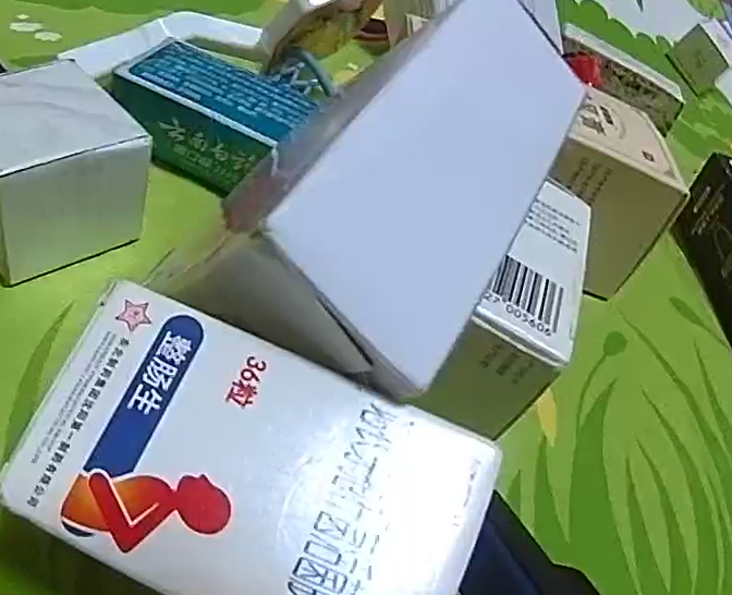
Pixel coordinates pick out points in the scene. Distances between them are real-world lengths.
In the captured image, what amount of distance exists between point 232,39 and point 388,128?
0.411 feet

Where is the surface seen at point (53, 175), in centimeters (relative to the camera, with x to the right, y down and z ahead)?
(-6.7, -2.7, 13.4)

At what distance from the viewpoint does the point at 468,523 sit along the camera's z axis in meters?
0.094

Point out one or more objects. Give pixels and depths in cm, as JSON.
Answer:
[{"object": "barcode box", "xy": [526, 313], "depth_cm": 14.1}, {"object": "silver cube", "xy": [48, 171], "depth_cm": 13.3}, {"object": "teal box", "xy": [216, 100], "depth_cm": 17.8}, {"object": "big white box", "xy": [402, 182], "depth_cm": 10.5}, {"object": "beige box", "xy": [620, 177], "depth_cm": 19.1}]

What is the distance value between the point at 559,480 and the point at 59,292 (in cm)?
13.5

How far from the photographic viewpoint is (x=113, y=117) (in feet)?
0.487

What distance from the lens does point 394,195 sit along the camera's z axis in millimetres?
104

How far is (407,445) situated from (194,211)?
113mm

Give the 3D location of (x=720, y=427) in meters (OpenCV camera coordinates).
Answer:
(0.124, 0.042, 0.205)

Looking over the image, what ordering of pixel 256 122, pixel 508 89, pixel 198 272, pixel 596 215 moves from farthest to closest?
1. pixel 596 215
2. pixel 256 122
3. pixel 508 89
4. pixel 198 272

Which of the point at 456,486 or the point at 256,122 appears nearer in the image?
the point at 456,486

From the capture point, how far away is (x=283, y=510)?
8.7 cm

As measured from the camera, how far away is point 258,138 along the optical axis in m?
0.176

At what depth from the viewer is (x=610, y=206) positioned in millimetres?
198

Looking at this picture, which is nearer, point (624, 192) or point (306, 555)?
point (306, 555)

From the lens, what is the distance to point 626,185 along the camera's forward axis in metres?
0.192

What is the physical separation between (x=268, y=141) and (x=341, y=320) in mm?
95

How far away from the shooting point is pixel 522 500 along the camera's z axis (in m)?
0.158
